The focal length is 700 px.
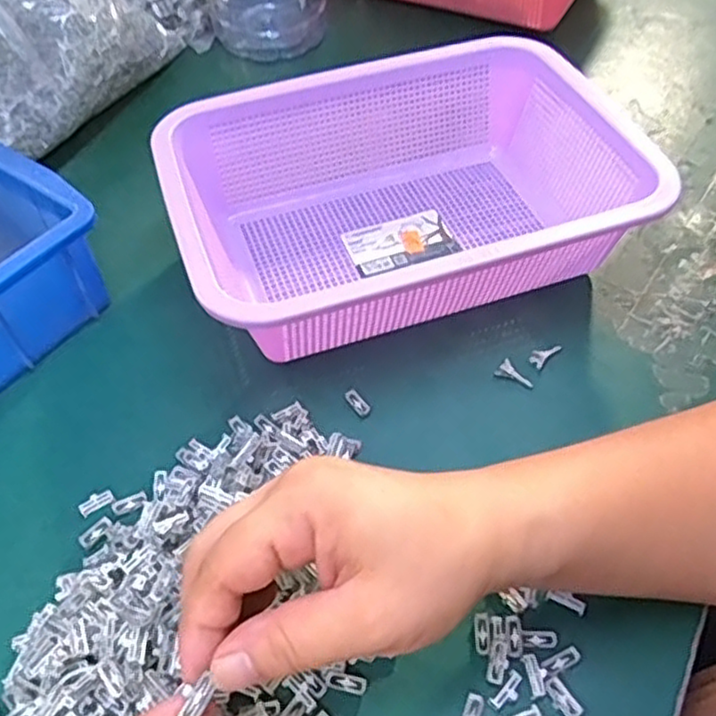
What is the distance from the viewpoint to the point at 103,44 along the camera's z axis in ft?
1.661

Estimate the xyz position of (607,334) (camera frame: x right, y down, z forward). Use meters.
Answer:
(0.145, -0.014, 0.407)

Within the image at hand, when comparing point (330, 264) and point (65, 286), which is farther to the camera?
point (330, 264)

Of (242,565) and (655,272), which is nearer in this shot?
(242,565)

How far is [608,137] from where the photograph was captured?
411 mm

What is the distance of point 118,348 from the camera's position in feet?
1.338

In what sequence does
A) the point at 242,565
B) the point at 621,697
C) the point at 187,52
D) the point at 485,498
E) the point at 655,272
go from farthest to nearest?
the point at 187,52 → the point at 655,272 → the point at 621,697 → the point at 485,498 → the point at 242,565

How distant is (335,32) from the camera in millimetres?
631

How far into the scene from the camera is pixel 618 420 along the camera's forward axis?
1.216 feet

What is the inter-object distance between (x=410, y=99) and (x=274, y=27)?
0.195 meters

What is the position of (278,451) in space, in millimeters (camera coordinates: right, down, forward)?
(-39, 45, 338)

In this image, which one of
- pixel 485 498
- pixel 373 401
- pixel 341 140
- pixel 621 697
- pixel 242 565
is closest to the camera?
pixel 242 565

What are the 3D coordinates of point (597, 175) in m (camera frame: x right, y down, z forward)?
(0.145, -0.110, 0.423)

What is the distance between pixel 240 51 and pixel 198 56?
37 mm

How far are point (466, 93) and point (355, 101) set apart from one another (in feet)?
0.253

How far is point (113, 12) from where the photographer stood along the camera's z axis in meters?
0.520

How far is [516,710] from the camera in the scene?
283mm

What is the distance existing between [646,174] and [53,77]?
392 mm

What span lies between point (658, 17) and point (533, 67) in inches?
10.14

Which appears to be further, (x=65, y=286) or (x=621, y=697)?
(x=65, y=286)

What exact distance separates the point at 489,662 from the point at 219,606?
0.130m

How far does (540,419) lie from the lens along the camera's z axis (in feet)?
1.218

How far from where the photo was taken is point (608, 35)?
0.607 m
